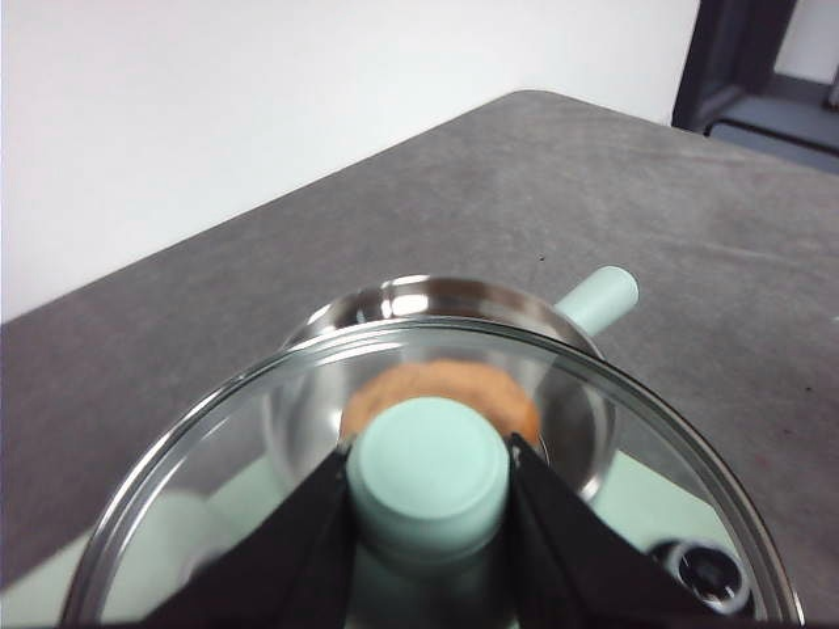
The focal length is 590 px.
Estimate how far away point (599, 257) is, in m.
0.578
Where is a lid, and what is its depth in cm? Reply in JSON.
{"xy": [254, 459], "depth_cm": 17.9}
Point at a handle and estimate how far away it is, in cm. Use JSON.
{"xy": [604, 295], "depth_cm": 34.8}
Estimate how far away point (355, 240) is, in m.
0.602
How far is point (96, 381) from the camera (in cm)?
45.8
